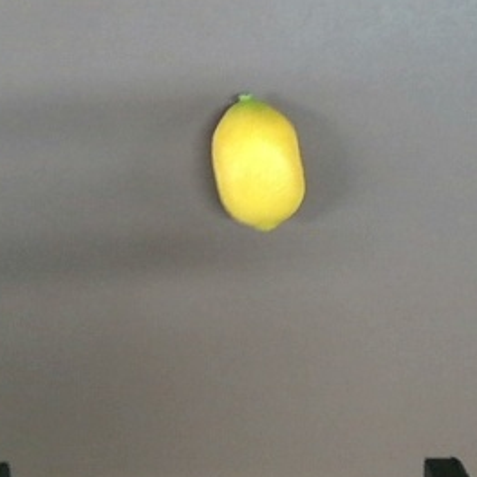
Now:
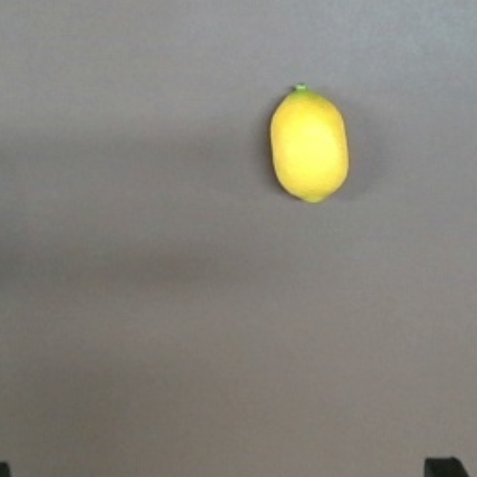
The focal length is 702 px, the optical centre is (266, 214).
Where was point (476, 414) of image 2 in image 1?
[466, 448]
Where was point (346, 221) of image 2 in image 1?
[308, 244]
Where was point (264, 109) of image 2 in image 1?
[204, 122]
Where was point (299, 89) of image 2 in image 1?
[242, 99]
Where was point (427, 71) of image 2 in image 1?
[392, 69]
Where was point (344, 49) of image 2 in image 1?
[294, 48]
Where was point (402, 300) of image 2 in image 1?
[376, 329]
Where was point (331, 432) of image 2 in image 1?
[306, 475]
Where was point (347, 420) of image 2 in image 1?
[323, 461]
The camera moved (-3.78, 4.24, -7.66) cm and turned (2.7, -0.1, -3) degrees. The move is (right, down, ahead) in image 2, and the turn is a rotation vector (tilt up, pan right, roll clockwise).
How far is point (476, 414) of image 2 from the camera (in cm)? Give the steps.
Match in image 1: (466, 448)
Lens distortion: small
With the camera's turn undone = (466, 448) rotated by (-2.7, 0.1, 3) degrees = (457, 496)
Parallax in y = 496 - 414 = 82 px
Pixels from centre = 496 - 214 = 282 px
Depth = (focal length * move down - pixels from centre * move ahead) / parallax = (702 * 4.24 - 282 * (-7.66)) / 82 = (2976.48 - (-2160.12)) / 82 = 5136.6 / 82 = 62.6 cm
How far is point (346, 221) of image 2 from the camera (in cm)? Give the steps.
Match in image 1: (308, 244)
Lens distortion: small
With the camera's turn undone = (308, 244) rotated by (-2.7, 0.1, 3) degrees = (307, 279)
Parallax in y = 279 - 221 = 58 px
Pixels from centre = 279 - 214 = 65 px
Depth = (focal length * move down - pixels from centre * move ahead) / parallax = (702 * 4.24 - 65 * (-7.66)) / 58 = (2976.48 - (-497.9)) / 58 = 3474.38 / 58 = 59.9 cm
